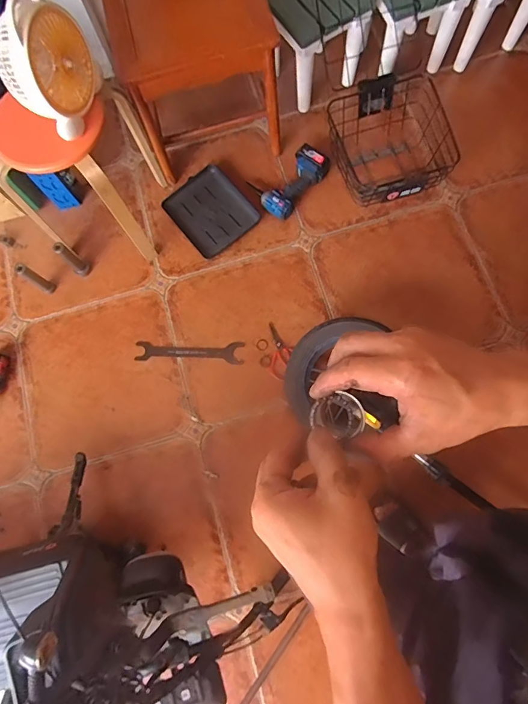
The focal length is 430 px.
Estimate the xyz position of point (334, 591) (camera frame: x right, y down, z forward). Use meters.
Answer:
(0.041, 0.139, 0.249)

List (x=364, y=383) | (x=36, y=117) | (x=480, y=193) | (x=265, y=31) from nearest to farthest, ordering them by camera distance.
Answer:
(x=364, y=383) → (x=36, y=117) → (x=265, y=31) → (x=480, y=193)

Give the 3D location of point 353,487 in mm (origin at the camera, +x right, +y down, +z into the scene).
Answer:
(57, 86, 272)

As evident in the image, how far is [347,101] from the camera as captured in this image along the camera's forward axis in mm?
1274

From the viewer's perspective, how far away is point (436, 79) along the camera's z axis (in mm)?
1435

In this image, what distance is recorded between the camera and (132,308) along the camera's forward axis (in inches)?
52.35

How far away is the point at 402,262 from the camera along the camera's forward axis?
4.296ft

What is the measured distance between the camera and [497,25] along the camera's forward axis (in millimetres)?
1338

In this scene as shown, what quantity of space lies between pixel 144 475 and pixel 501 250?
4.117ft

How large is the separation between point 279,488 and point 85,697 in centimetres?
60.1

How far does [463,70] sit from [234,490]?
1546 mm

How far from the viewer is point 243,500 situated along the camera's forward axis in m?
1.208

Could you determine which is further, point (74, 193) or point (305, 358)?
point (74, 193)

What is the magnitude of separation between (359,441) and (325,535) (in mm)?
78

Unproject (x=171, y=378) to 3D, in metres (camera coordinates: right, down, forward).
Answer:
(-0.279, 0.079, 1.281)

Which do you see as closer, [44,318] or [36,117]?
[36,117]

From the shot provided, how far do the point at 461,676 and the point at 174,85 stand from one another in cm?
130.4

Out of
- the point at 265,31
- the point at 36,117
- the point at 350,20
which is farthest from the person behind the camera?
the point at 350,20

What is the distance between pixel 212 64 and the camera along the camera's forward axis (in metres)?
1.066

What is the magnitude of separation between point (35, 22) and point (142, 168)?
63.1cm

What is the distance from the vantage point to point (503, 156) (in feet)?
4.533

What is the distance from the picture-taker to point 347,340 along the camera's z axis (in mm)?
312

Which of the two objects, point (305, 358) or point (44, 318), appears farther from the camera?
point (44, 318)
